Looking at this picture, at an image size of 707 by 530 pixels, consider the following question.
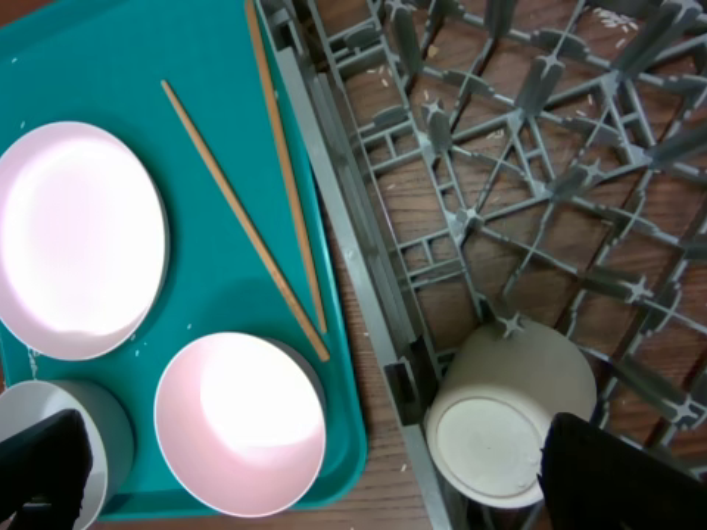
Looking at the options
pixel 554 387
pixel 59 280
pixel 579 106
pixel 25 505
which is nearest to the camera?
pixel 25 505

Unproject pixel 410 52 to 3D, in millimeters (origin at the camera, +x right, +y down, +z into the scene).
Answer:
(31, -119, 269)

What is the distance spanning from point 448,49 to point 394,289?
0.159 m

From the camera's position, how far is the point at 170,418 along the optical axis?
1.037 ft

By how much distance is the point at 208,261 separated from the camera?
35.1 centimetres

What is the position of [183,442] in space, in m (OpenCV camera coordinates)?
(-0.117, 0.122, 0.320)

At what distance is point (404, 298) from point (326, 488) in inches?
5.77

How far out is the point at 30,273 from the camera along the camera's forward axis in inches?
15.08

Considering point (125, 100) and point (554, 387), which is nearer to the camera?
point (554, 387)

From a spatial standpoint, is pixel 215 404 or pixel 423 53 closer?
pixel 423 53

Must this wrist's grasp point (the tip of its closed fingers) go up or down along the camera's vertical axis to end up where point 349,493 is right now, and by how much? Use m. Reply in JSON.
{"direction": "down", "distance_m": 0.125}

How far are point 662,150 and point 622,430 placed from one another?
0.159m

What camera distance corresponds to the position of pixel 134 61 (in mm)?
359

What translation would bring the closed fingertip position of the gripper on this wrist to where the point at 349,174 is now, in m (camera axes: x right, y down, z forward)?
(0.006, -0.082, 0.157)

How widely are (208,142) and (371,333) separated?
210 mm

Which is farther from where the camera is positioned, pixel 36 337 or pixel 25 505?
pixel 36 337

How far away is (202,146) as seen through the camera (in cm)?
34.4

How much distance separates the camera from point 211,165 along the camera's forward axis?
0.342 meters

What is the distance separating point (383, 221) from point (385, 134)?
2.18 inches

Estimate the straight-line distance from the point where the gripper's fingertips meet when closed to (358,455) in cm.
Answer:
24.6

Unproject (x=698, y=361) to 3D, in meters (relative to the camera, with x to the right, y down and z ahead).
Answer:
(0.190, 0.053, 0.279)

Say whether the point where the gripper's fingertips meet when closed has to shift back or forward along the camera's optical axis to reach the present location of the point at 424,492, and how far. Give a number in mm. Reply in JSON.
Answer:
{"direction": "forward", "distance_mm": 128}

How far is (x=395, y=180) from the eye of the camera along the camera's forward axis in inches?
12.38

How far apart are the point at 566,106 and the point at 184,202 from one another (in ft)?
0.865

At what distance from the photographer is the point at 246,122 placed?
1.116 feet

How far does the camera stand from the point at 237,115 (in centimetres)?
34.1

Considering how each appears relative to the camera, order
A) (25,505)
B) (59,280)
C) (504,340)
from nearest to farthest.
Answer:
(25,505) → (504,340) → (59,280)
